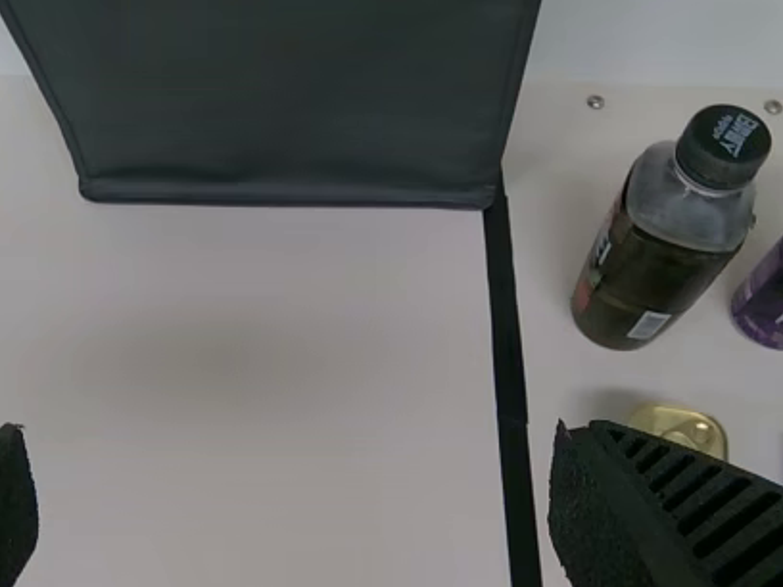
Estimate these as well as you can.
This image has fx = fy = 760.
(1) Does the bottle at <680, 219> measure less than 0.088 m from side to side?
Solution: yep
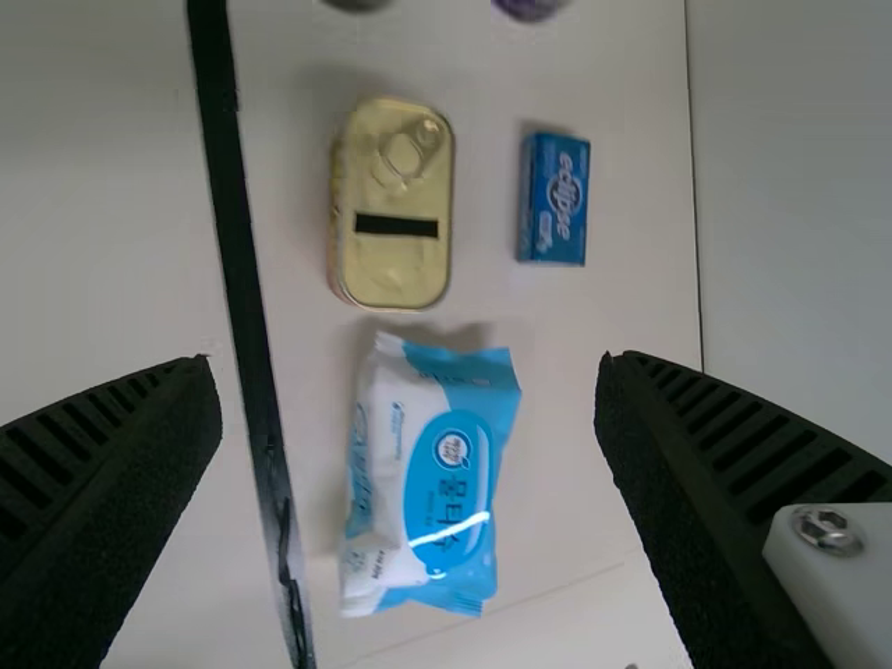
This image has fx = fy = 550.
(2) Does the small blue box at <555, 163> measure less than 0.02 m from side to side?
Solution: nope
